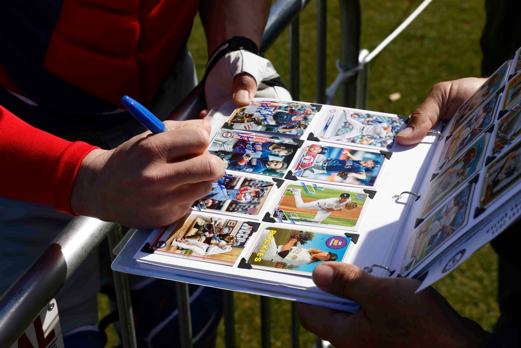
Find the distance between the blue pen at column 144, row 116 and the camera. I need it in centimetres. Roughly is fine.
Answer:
Around 66 centimetres
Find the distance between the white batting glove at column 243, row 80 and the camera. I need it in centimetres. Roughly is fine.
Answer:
Around 82 centimetres
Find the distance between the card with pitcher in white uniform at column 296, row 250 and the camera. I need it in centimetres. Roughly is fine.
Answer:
Around 63 centimetres
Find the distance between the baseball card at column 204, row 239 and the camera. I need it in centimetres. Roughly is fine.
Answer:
Around 65 centimetres
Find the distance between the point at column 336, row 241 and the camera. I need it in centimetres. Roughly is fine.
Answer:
Around 64 centimetres
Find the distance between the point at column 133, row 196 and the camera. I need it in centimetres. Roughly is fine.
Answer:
Around 64 centimetres
